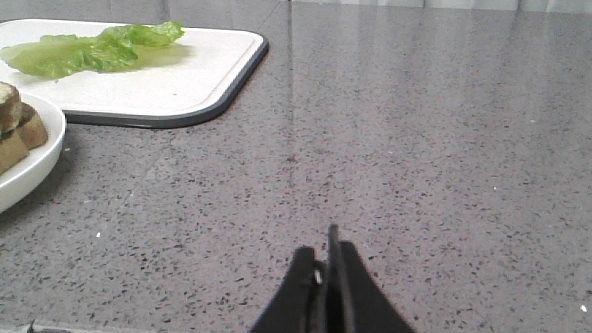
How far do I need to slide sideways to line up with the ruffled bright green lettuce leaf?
Left by 22.5 cm
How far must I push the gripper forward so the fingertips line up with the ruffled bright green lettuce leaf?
32.8 cm
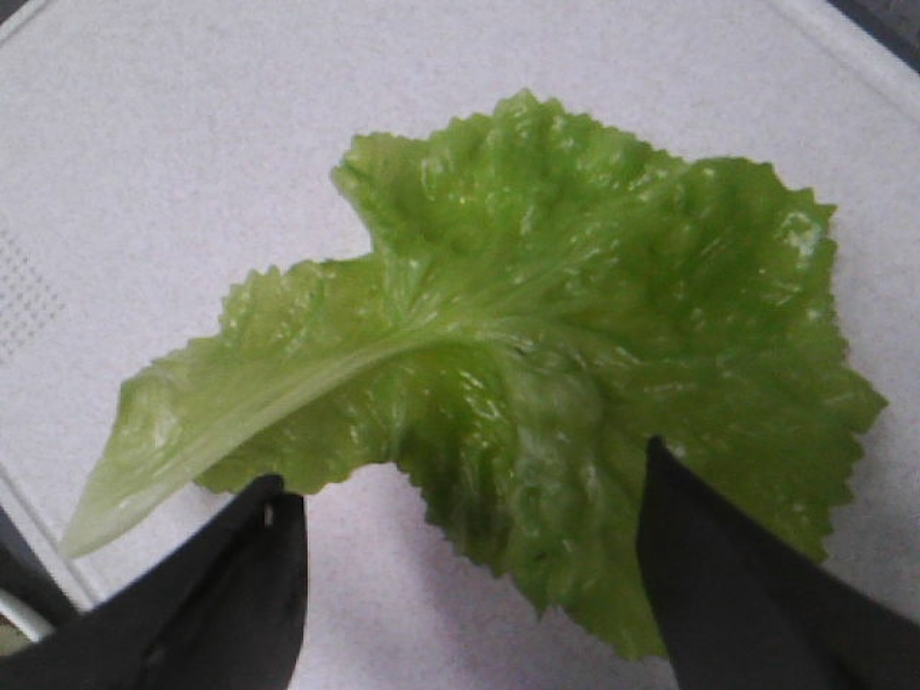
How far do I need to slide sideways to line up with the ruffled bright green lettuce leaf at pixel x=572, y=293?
Right by 2.2 cm
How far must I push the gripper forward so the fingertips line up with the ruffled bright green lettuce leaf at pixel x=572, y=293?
5.0 cm
